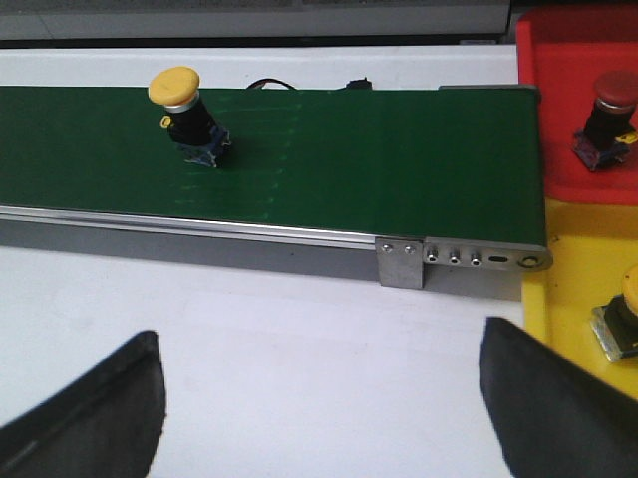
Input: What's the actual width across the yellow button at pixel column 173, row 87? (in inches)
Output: roughly 1.4 inches
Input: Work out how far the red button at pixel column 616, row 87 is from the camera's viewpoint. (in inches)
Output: roughly 14.5 inches
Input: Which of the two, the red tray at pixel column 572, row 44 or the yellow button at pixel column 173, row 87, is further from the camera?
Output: the red tray
